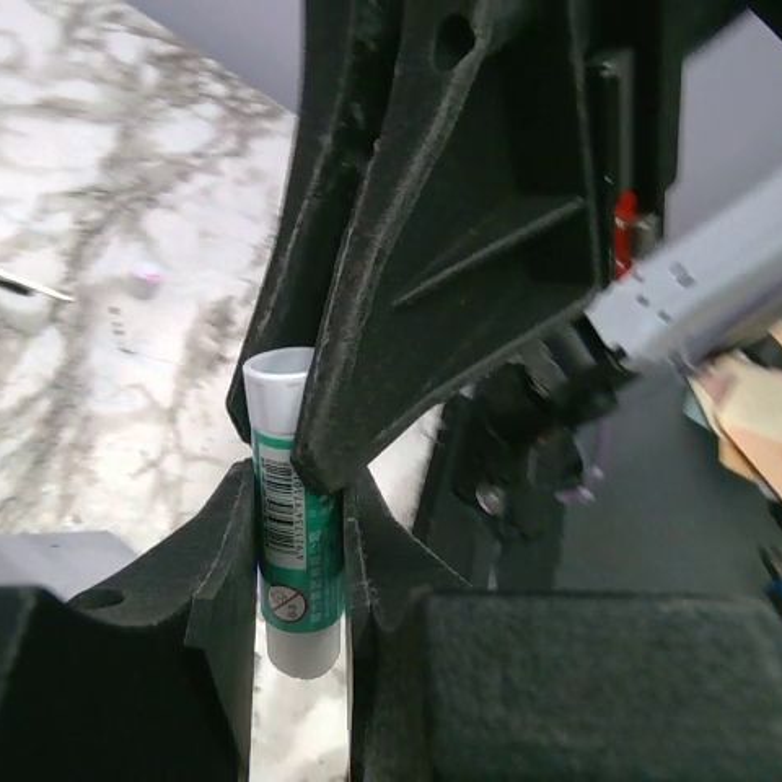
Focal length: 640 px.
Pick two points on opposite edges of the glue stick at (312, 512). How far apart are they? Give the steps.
Physical span ~ 1.4 cm
Endpoints: (261, 516), (341, 510)
Apparent span = sqrt((341 - 261)**2 + (516 - 510)**2) = 80 px
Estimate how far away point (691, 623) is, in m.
0.033
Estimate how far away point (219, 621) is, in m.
0.062
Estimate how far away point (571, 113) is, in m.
0.120
